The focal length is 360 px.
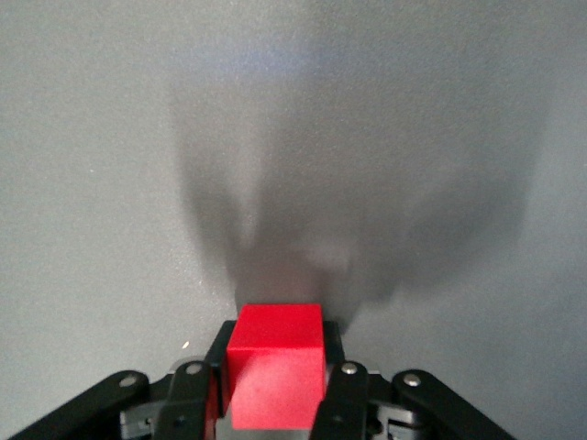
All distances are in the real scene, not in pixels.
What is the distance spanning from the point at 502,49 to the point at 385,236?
3.08 inches

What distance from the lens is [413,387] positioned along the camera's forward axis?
105mm

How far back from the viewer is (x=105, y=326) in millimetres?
170

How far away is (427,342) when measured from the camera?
0.164 meters

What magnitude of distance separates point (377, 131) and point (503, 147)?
4.8cm

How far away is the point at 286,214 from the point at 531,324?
0.120 m

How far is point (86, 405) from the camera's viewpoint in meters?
0.099

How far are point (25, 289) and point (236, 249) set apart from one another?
104 millimetres

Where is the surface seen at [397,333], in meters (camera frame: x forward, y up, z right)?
(0.163, -0.052, 0.047)

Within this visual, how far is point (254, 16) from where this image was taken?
4.81 inches

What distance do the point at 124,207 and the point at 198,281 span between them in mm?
45

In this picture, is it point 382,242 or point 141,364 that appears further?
point 141,364

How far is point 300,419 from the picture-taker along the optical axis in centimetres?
13.1

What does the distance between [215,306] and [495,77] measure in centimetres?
14.6

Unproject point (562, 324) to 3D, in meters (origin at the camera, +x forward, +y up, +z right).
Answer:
(0.156, -0.046, 0.118)

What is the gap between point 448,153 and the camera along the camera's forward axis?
0.441 feet

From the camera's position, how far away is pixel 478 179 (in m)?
0.137

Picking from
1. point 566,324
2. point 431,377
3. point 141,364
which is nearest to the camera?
point 431,377

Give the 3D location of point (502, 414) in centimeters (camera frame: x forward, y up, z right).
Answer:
(17.6, -9.7, 10.3)

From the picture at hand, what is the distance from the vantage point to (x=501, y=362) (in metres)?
0.166

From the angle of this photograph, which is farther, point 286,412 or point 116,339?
point 116,339

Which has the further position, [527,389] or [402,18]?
[527,389]

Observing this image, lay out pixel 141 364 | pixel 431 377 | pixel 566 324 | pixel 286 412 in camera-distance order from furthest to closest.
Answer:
pixel 141 364 > pixel 566 324 > pixel 286 412 > pixel 431 377
